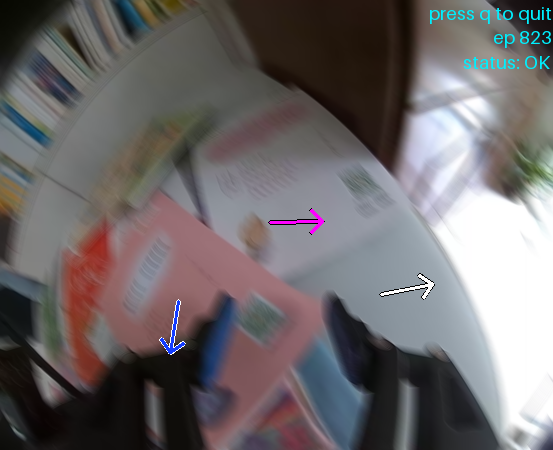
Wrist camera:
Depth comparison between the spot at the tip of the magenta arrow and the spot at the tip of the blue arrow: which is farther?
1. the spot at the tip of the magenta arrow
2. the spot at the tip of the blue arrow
1
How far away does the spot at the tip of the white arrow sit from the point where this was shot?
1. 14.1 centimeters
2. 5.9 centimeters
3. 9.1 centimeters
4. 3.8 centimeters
1
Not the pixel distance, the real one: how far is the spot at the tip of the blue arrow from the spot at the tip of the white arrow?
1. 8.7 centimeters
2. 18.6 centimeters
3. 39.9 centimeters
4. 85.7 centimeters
2
